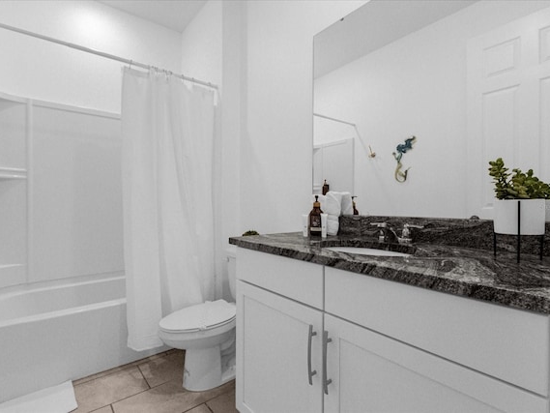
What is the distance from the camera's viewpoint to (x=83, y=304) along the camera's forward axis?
2.36 metres

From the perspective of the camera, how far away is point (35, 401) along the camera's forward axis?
1.50 metres

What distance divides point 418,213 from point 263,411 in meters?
1.08

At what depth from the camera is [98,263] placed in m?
2.48

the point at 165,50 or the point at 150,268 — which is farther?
the point at 165,50

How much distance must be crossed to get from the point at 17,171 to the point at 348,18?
8.07 feet

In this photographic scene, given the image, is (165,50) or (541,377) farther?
(165,50)

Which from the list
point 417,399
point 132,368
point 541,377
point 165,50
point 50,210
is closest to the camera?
point 541,377

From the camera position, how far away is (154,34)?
2877 mm

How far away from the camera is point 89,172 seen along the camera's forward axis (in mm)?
2463

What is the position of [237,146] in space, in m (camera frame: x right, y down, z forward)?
(-0.30, -0.48, 2.34)

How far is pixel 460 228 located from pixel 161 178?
5.51 ft

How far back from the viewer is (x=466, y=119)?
3.86 feet

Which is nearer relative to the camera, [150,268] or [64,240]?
[150,268]

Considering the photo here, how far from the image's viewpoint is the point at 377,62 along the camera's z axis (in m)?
1.46

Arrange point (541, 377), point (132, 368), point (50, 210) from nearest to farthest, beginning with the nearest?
point (541, 377) < point (132, 368) < point (50, 210)

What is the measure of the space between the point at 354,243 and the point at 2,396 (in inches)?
76.5

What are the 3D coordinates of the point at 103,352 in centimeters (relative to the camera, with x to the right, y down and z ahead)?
(-108, 92, 183)

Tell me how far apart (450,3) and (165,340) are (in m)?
2.05

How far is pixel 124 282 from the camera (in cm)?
254

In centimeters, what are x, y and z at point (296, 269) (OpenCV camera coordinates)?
(8, 23, 110)

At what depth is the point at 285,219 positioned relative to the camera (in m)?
1.99

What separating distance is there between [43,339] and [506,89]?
8.09 feet
